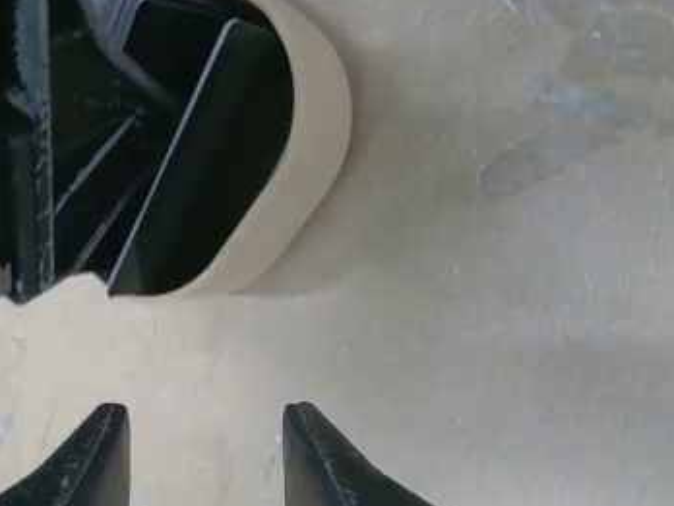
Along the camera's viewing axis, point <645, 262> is 9.3 inches out.
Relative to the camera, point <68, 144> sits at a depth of 7.7 inches.
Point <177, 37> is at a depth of 8.9 inches.
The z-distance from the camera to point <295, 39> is 9.6 inches.
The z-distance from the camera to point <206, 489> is 11.7 inches.
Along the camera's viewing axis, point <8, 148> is 6.5 inches out.
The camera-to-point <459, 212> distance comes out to 10.2 inches.
